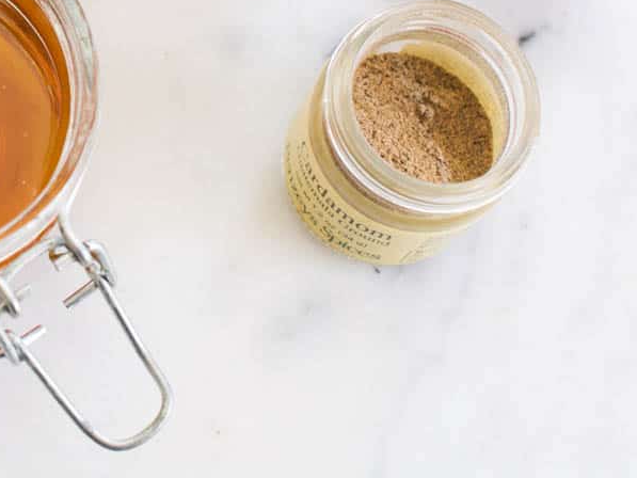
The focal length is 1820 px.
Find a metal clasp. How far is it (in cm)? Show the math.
Location: (22, 340)
Edge pixels: (8, 266), (154, 434)
Span in pixels = sqrt((154 - 8)^2 + (434 - 266)^2) = 223 px
True span ≈ 5.1 cm
Depth = focal length * true span / span in pixels = 1820 * 5.1 / 223 = 41.6 cm
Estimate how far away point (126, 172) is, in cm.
47.8
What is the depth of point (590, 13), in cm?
50.8
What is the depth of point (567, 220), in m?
0.485
